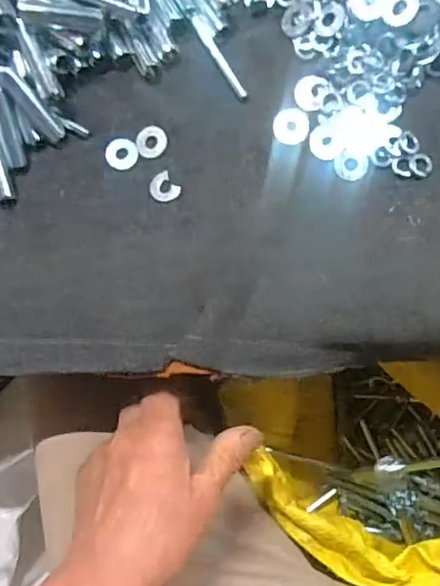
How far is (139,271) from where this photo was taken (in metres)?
0.32

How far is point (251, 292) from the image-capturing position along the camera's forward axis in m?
0.30

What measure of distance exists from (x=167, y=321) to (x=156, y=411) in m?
0.06

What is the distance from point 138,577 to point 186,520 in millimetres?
37

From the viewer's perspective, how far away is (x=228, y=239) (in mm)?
309

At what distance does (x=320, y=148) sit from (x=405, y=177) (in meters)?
0.05

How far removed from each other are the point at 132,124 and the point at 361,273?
0.542 ft

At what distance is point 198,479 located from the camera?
0.30 metres

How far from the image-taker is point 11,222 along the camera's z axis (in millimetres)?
346

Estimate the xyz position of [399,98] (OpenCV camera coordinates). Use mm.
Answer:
(102, -109, 320)

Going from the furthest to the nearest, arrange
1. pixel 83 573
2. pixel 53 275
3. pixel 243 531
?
pixel 243 531 > pixel 53 275 > pixel 83 573

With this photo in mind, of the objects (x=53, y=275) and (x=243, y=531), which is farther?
(x=243, y=531)

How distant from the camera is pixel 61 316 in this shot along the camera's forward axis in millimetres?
323

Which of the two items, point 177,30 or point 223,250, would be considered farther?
point 177,30

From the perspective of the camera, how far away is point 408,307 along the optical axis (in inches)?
11.53

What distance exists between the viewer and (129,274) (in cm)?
32.0

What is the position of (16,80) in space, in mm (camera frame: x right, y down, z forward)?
(-115, -119, 337)

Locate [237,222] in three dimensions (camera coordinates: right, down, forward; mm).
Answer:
(10, -39, 313)

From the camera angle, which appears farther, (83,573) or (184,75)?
(184,75)

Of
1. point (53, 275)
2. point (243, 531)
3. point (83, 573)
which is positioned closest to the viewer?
point (83, 573)

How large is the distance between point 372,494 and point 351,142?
1.057 feet

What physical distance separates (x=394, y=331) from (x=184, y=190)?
0.471 ft

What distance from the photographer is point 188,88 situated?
1.129ft
